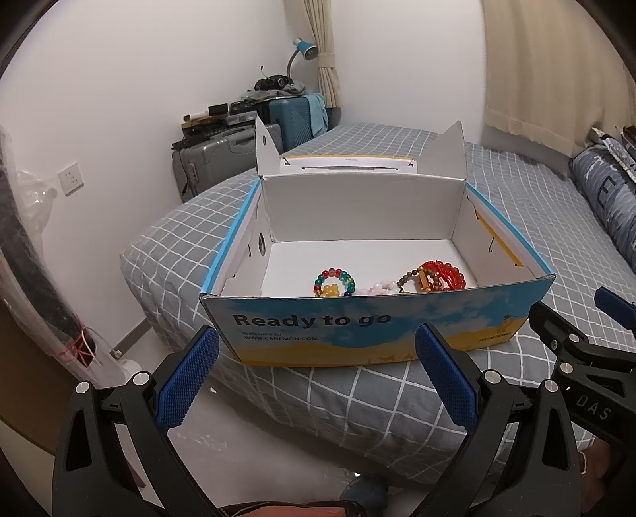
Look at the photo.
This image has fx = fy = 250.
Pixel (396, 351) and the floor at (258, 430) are 66.0 cm apart.
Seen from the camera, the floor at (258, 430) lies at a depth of 62.9 cm.
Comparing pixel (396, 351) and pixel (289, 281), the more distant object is pixel (289, 281).
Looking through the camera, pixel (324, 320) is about 18.4 cm away.
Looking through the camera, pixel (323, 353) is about 22.2 cm away.
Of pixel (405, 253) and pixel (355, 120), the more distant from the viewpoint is pixel (355, 120).
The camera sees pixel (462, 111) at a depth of 93.2 cm.
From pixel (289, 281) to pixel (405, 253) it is 19.1 cm.
